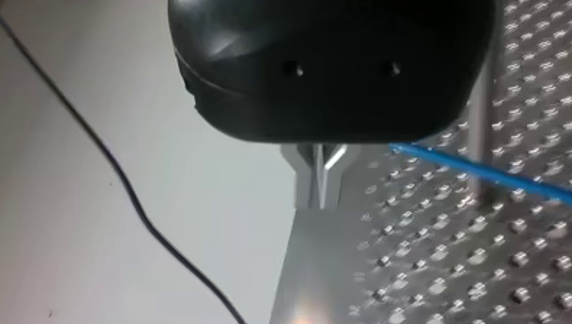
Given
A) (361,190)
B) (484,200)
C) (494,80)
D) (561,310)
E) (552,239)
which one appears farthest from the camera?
(361,190)

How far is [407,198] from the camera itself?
0.277 m

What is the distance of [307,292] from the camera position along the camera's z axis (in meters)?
0.263

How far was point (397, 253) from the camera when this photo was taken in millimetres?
261

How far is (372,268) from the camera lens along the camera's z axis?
0.260 metres

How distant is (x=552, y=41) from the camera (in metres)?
0.310

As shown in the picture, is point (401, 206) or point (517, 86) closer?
point (401, 206)

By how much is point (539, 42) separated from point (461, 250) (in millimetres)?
167

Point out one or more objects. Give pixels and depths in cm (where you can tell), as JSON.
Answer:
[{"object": "thin upright post", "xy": [482, 129], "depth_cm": 21.0}, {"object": "loose black cable", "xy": [123, 181]}, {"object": "blue cable", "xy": [494, 178]}]

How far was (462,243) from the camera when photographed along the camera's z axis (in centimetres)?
25.2

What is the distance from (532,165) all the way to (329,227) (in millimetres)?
127

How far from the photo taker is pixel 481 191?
0.255 meters

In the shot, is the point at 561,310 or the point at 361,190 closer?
the point at 561,310

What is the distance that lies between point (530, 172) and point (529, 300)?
0.077 m

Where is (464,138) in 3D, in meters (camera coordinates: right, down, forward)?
(0.116, -0.016, 0.290)

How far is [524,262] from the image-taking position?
236 millimetres

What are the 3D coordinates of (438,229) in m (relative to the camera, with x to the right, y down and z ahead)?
(0.090, 0.040, 0.261)
